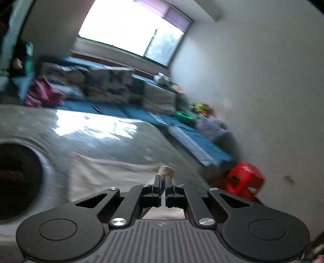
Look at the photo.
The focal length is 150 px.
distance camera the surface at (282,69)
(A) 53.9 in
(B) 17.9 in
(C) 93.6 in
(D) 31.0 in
A

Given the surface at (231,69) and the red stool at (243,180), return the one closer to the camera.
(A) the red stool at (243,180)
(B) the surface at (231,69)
A

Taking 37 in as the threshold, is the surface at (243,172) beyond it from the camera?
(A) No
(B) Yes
B

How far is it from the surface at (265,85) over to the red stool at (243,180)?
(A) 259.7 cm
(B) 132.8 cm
B

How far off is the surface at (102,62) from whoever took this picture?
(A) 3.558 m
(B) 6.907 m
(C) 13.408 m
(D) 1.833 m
D

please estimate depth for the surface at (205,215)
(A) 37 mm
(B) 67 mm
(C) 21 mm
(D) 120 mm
B

